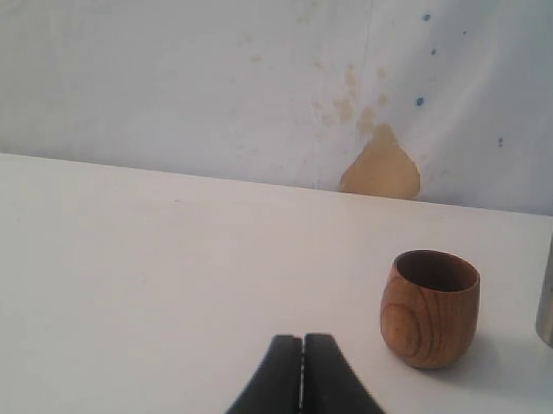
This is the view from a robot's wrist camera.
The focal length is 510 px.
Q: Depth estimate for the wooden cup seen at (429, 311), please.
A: In this image, the depth of the wooden cup seen at (429, 311) is roughly 12.1 in.
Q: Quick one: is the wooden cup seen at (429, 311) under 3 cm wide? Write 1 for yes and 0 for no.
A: 0
